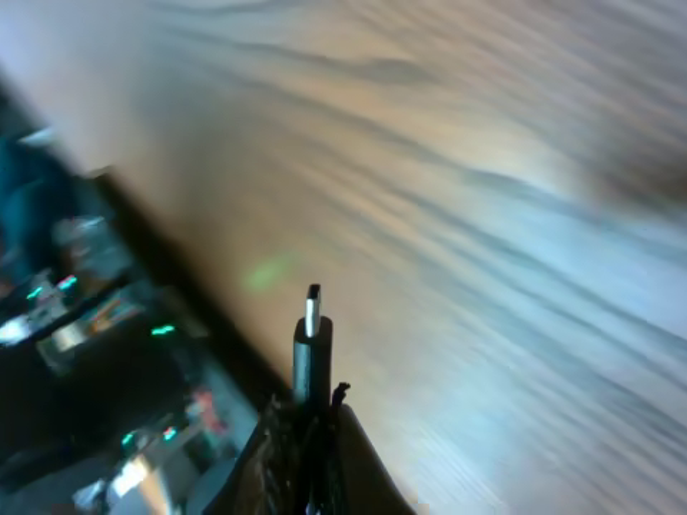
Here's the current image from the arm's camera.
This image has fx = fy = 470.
How far from the camera would you say point (621, 328) is? Answer in cm. Return JSON.
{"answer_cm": 11.1}
The charger at pixel (315, 356) — depth? Answer in cm. Return JSON.
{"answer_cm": 8.6}
So how far away from us is point (478, 105) in this picture? Answer in cm. Return JSON.
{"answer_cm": 11.2}
